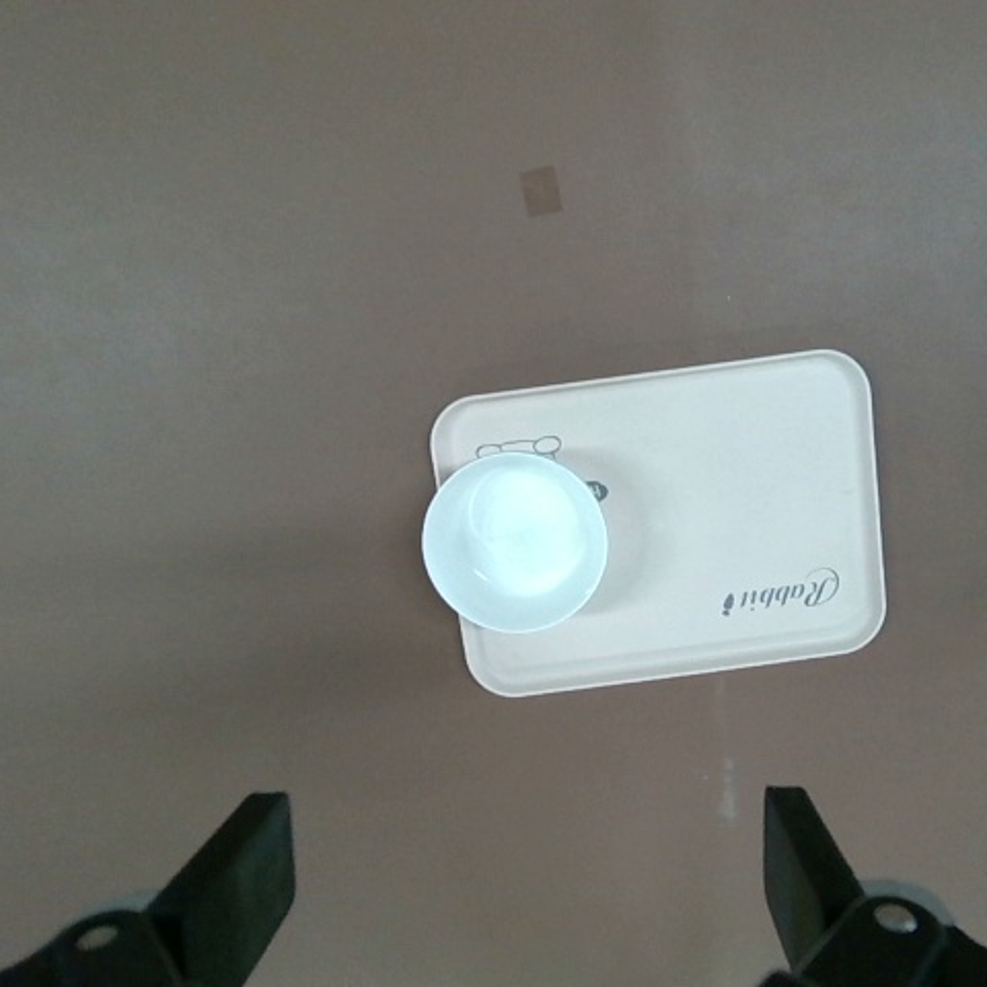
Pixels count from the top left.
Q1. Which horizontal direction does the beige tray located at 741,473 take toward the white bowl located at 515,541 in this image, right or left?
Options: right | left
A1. left

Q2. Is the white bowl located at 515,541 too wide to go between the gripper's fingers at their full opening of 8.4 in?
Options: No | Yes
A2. No

